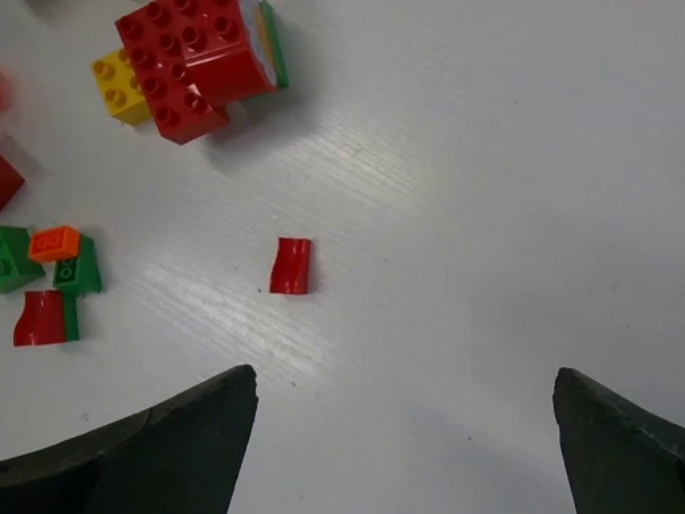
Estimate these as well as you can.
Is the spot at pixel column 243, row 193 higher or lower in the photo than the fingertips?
Higher.

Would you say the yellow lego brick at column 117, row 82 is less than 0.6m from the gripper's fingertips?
Yes

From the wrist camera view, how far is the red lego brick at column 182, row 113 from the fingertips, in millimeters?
206mm.

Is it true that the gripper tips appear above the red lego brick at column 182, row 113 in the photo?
No.

